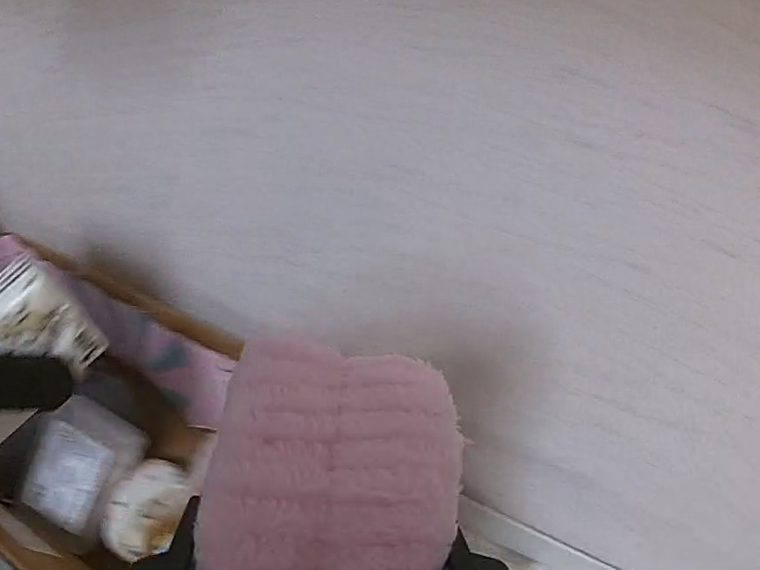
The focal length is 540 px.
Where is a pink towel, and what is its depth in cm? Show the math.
Location: (325, 526)
Opposite edges: (202, 497), (453, 538)
Size in the image = sqrt((453 - 202)**2 + (538 - 497)**2) = 254 px
True size ~ 4.7 cm
Depth = focal length * true size / size in the image = 540 * 4.7 / 254 = 10.0 cm
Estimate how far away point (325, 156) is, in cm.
18.2
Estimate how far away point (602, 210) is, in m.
0.139
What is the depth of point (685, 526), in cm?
20.6
